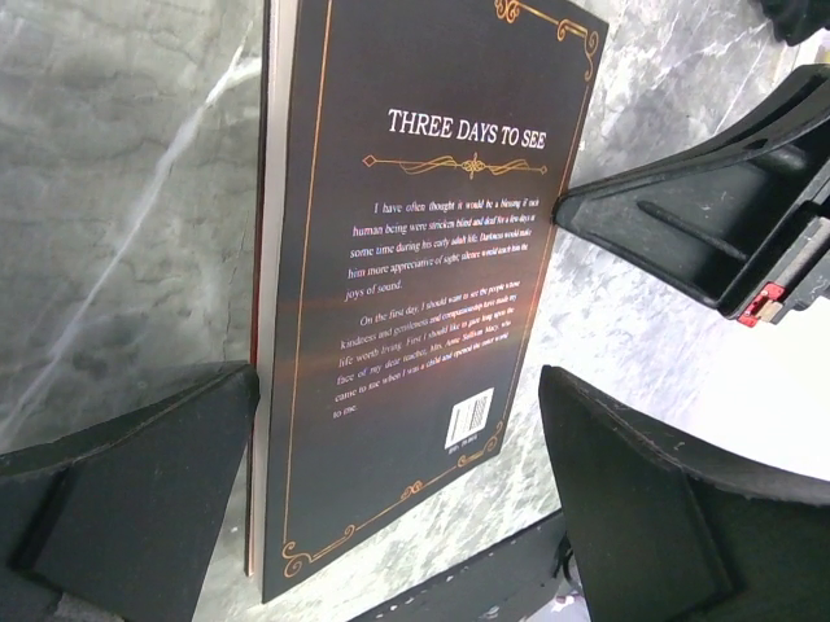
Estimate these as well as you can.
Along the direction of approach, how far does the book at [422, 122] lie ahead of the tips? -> 5.8 centimetres
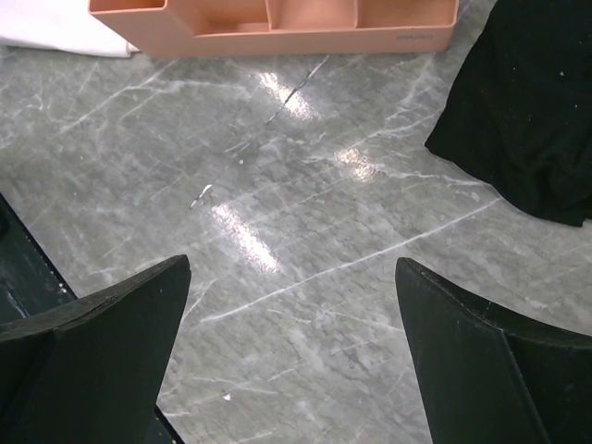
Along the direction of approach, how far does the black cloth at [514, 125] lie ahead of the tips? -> 16.6 centimetres
